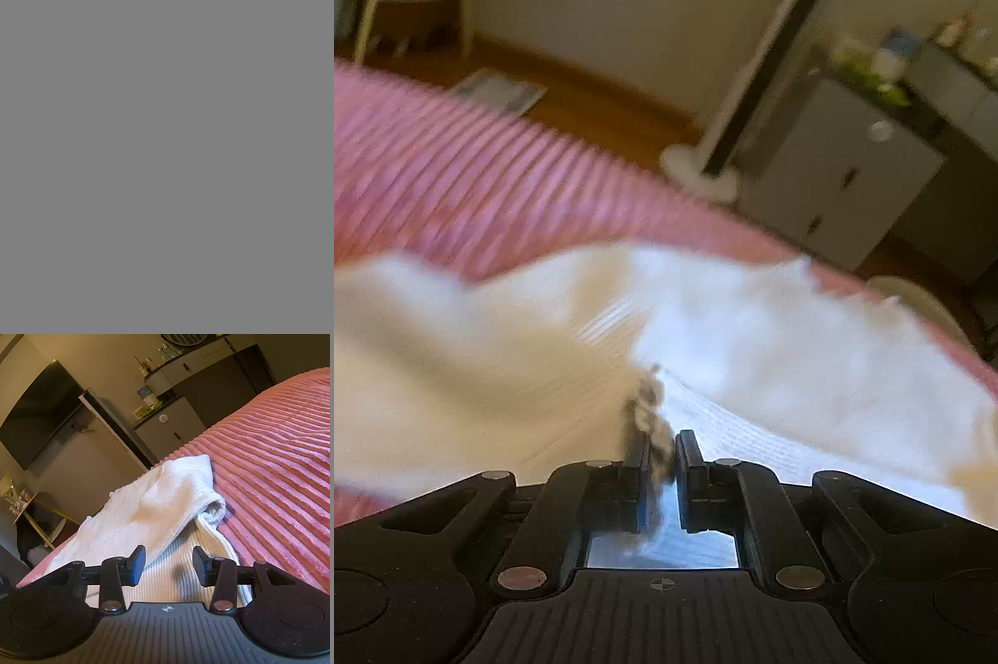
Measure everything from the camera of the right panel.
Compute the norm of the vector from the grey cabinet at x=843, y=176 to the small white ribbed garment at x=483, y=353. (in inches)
44.5 inches.

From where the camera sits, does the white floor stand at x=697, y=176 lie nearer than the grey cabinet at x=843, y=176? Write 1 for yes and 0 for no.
0

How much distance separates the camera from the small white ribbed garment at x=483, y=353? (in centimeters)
19.2 centimeters.

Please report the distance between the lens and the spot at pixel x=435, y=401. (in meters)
0.176 meters.

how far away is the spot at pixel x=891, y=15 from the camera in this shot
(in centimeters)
103.6 centimeters.

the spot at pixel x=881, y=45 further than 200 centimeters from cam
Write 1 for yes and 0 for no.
0

